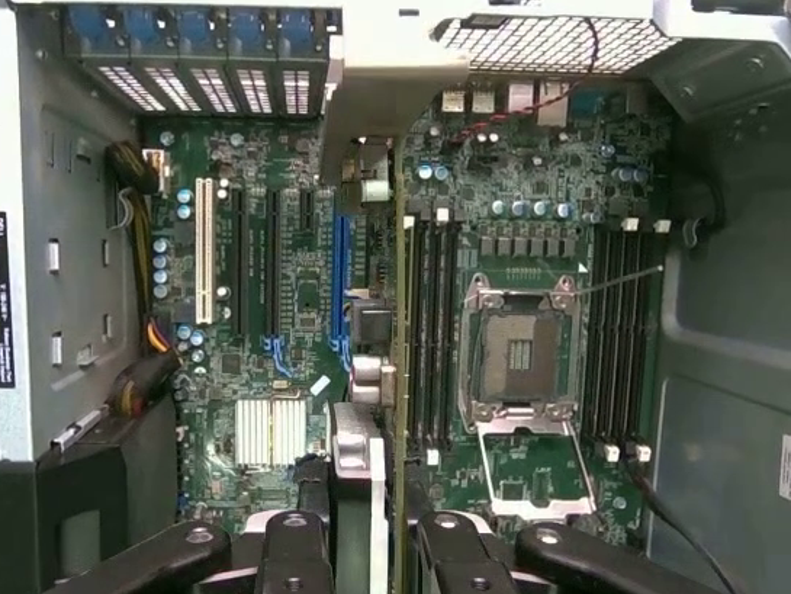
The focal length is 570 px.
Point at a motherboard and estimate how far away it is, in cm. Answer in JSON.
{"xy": [537, 208], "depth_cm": 35.0}
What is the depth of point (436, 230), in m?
0.350
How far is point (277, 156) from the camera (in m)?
0.346
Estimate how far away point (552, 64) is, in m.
0.298
